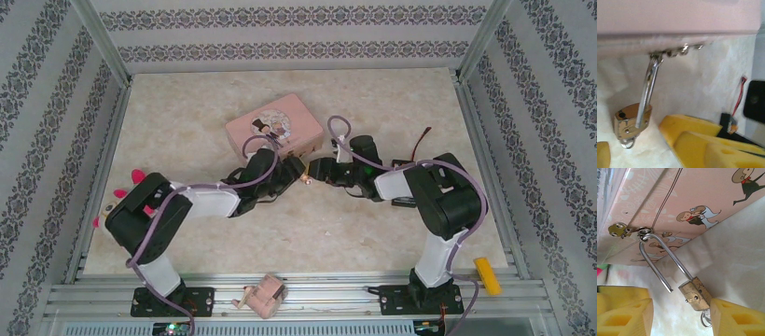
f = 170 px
Along the camera's viewing axis, the padlock at (x=630, y=121) is 5.0 inches out.
The side of the gripper that the padlock at (x=630, y=121) is on is the left.
